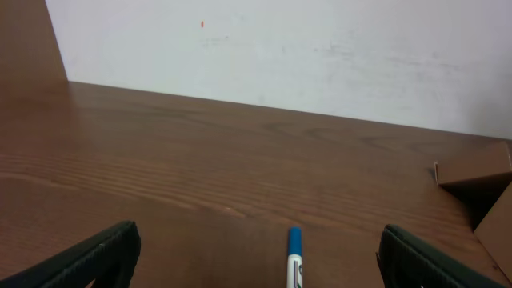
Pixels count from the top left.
how much distance between gripper fingers and the blue marker
Give it in m. -> About 0.178 m.
